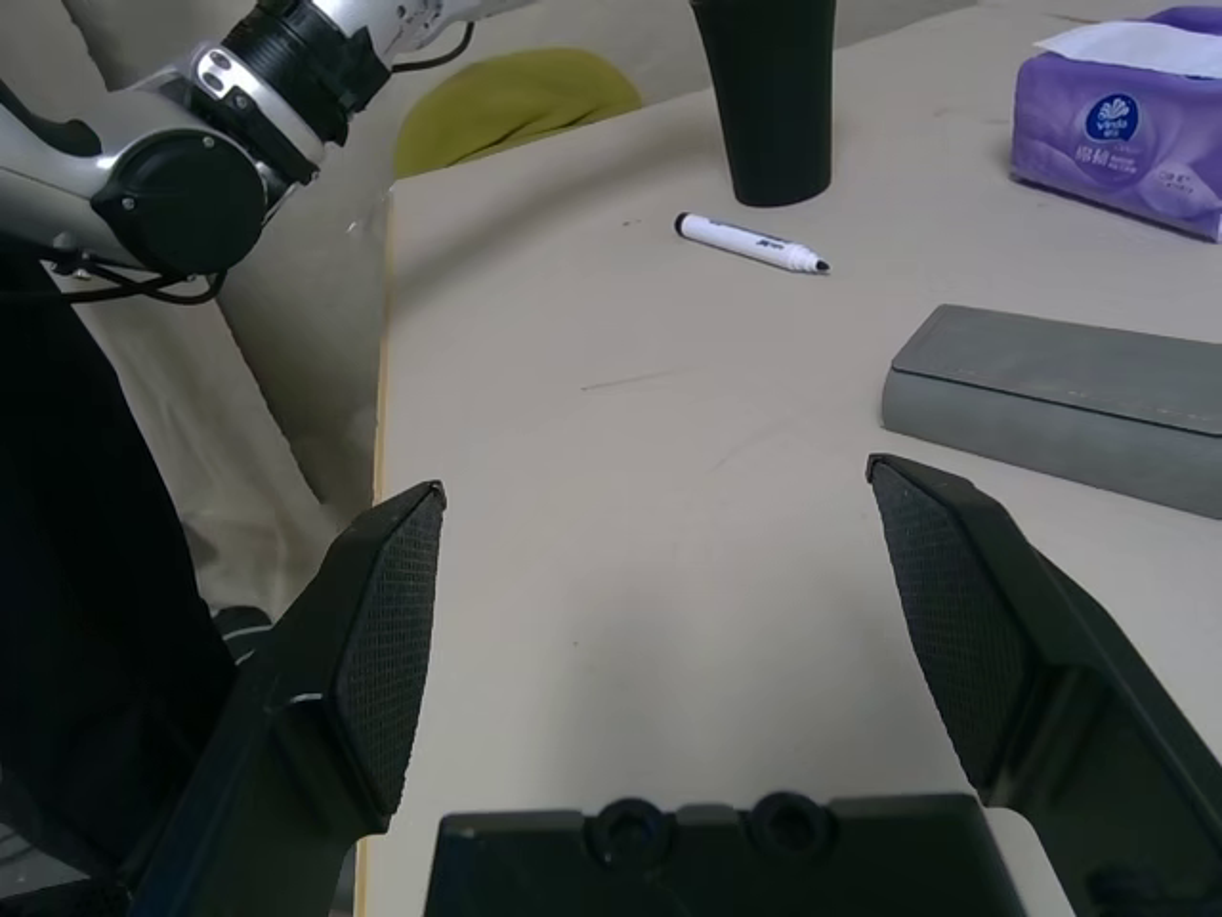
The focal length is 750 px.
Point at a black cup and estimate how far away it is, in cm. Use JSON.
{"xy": [770, 48], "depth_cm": 41.3}
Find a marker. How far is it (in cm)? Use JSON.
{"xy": [770, 249], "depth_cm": 41.3}
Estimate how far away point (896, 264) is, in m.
0.39
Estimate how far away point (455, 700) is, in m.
0.24
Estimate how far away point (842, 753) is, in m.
0.20
